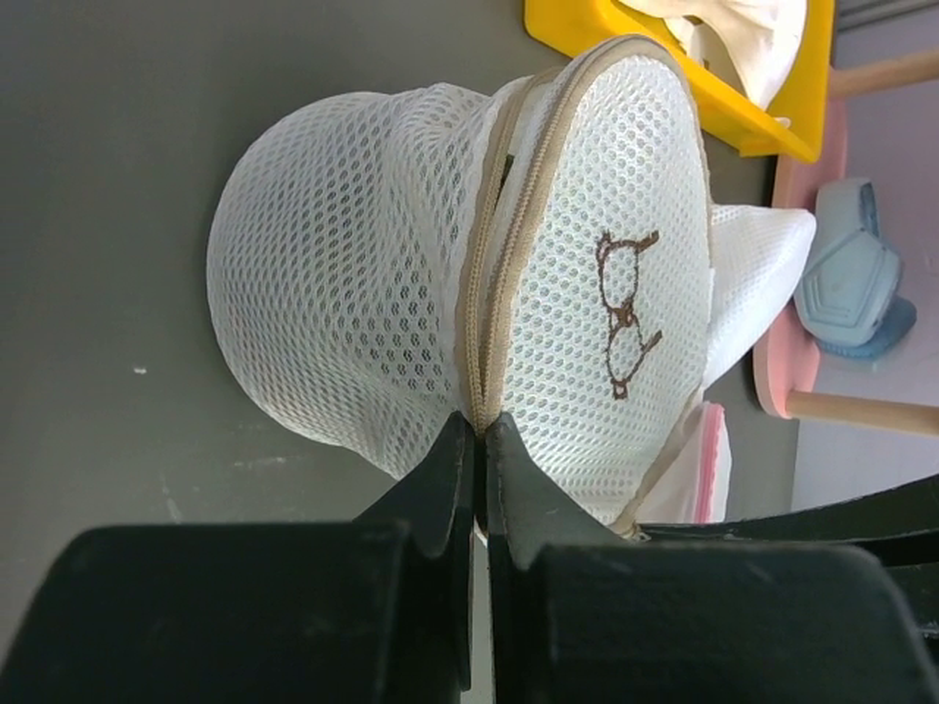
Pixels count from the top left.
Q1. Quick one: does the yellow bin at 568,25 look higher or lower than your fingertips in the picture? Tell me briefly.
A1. In the picture, the yellow bin at 568,25 appears higher than the fingertips.

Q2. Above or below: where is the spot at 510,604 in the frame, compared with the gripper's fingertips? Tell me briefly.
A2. In the frame, the spot at 510,604 is below the gripper's fingertips.

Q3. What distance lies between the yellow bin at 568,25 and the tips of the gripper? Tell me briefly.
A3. The gap from the gripper tips to the yellow bin at 568,25 is around 26.8cm.

